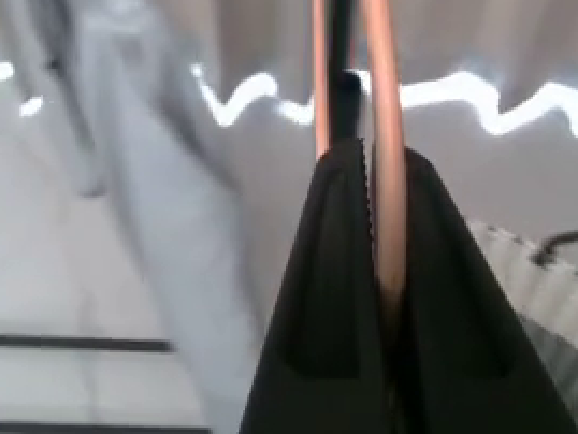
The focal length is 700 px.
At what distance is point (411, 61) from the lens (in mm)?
1460

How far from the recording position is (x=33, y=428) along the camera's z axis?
111.8 cm

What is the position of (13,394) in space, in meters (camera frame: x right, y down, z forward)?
(-0.442, 0.285, 1.150)

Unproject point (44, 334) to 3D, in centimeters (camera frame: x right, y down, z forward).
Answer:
(-41.3, 19.7, 120.3)

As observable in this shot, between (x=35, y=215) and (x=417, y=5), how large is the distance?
83.8 cm

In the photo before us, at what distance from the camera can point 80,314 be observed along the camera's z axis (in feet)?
4.02

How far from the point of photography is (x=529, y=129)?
4.980 feet

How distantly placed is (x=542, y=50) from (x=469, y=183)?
320mm

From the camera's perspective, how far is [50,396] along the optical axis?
1.15m

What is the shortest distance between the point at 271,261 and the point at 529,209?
544 mm

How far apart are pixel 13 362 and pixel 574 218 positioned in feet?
3.56

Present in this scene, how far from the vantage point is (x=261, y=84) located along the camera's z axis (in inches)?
58.98

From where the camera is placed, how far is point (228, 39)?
1.38 metres

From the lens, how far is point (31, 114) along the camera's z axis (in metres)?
1.44

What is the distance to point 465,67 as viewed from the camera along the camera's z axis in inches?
59.03

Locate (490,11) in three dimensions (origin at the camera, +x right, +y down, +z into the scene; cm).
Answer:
(40.6, -41.0, 135.4)
